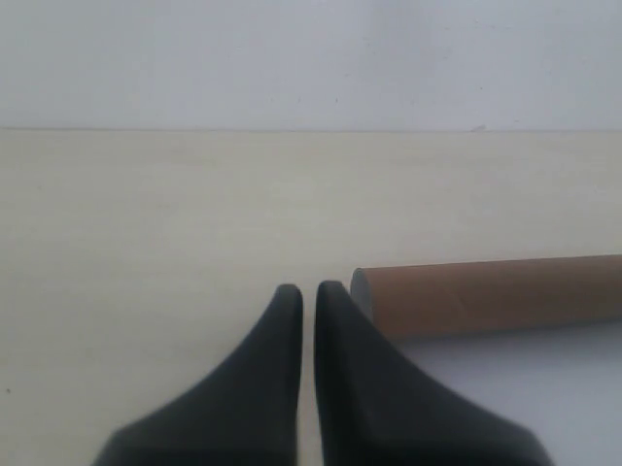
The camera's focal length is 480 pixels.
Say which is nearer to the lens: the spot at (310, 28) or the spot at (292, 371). The spot at (292, 371).
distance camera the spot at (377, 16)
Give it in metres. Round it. ~0.59 m.
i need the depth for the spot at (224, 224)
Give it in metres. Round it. ~0.48 m.
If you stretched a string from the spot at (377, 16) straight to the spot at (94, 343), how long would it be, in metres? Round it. ~0.48 m.
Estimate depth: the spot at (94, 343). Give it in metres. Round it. ~0.34 m.
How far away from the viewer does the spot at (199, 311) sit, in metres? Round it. ~0.37 m.
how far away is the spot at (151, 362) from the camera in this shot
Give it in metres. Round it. ~0.33 m.
